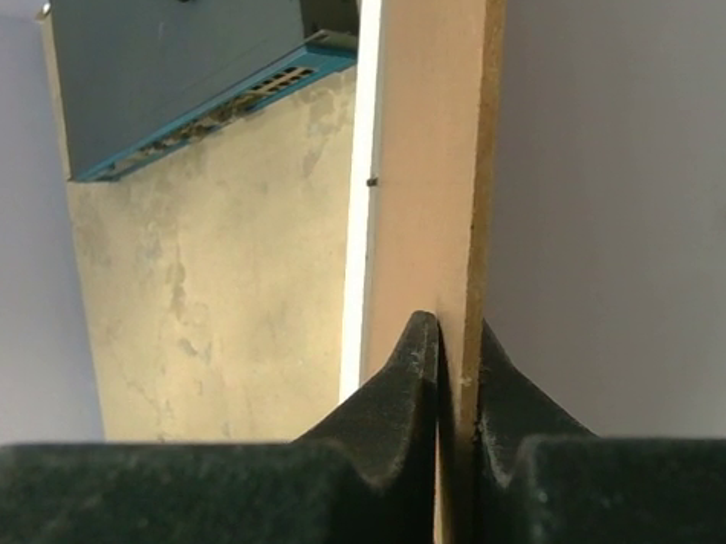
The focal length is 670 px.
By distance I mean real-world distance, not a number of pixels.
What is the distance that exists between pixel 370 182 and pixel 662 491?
1.166ft

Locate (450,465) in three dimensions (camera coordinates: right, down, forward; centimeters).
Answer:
(1.3, 2.8, 9.7)

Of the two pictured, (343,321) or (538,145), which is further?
(343,321)

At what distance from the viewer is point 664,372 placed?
0.263 m

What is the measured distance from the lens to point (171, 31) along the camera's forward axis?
0.518m

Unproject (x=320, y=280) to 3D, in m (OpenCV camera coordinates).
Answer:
(-0.028, 0.006, 0.476)

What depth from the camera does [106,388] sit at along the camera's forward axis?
2.822 feet

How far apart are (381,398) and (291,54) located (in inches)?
13.48

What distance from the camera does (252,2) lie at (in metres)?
0.424

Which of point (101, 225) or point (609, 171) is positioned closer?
point (609, 171)

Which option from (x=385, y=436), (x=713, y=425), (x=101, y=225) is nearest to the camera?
(x=385, y=436)

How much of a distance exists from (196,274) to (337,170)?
238 mm

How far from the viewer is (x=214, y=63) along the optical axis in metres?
0.470

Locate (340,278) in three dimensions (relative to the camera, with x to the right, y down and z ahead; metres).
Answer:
(-0.014, 0.004, 0.458)

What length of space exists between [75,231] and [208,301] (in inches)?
13.90

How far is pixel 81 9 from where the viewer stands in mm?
657

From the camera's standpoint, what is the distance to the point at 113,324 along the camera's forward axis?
816 mm

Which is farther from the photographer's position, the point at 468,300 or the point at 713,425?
the point at 713,425

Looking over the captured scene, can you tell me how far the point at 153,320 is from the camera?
0.722m

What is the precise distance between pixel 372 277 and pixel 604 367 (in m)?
0.150

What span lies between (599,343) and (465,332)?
0.211 m

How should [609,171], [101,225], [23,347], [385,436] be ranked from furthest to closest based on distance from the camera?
[23,347] > [101,225] > [609,171] > [385,436]

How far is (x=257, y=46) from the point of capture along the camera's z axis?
425 mm
